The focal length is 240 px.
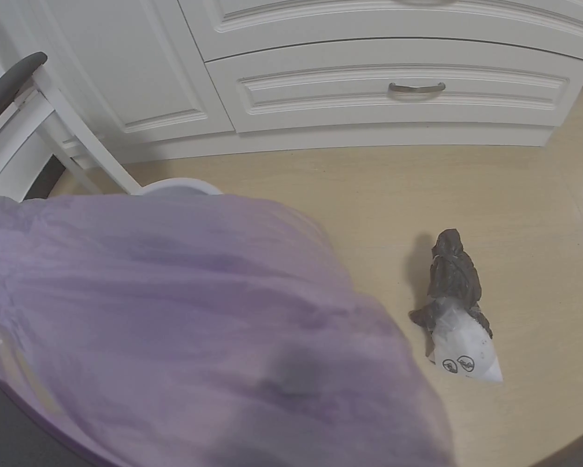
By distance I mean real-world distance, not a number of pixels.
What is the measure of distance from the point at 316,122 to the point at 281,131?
0.090 meters

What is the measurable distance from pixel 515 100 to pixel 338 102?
380 millimetres

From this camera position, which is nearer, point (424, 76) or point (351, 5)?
point (351, 5)

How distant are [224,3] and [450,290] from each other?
1.753 feet

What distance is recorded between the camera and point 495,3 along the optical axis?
6.99 inches

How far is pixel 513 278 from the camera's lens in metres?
0.319

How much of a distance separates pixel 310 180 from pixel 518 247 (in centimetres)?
44.7

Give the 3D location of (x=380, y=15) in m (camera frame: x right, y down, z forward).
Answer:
(0.129, -0.326, 0.256)

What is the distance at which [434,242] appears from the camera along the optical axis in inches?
15.42

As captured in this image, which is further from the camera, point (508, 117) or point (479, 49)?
point (508, 117)

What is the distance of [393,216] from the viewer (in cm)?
43.5

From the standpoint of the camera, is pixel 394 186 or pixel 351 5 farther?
pixel 394 186

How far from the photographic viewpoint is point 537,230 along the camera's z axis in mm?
335

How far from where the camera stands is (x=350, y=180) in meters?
0.498

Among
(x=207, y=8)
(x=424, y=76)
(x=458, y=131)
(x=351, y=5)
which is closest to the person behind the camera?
(x=351, y=5)

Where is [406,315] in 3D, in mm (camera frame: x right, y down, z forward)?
(178, 135, 353)

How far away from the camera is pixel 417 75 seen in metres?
0.335

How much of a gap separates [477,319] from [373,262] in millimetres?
190

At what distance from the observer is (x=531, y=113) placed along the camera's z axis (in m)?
0.321

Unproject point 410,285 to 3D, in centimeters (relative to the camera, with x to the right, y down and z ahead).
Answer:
(19.5, 9.1, 37.3)

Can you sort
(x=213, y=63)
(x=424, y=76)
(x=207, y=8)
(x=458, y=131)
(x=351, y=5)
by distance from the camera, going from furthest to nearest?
1. (x=458, y=131)
2. (x=213, y=63)
3. (x=424, y=76)
4. (x=207, y=8)
5. (x=351, y=5)

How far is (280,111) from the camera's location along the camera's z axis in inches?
18.19

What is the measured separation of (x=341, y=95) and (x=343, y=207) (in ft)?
0.730
